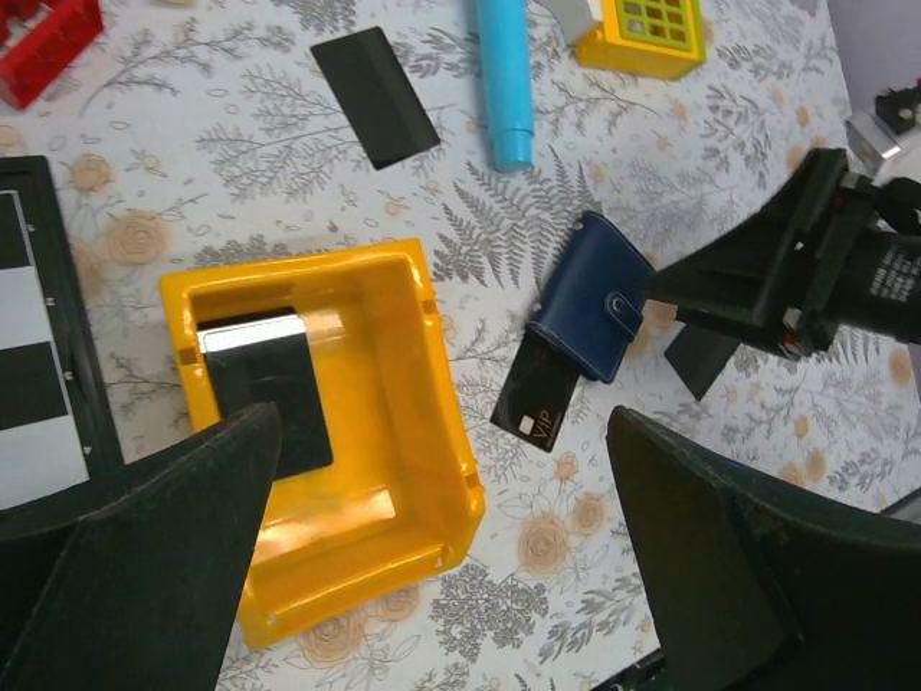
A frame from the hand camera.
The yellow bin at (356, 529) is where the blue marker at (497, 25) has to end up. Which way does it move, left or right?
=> Left
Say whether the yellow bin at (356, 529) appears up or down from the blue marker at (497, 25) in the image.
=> Down
